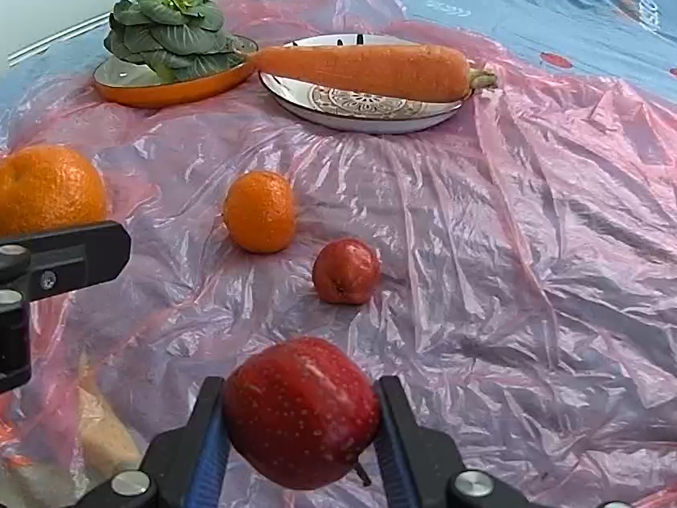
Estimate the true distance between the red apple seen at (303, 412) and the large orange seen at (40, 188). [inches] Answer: 3.8 in
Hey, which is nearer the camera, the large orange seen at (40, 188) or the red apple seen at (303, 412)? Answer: The red apple
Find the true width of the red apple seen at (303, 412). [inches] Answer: 1.3 in
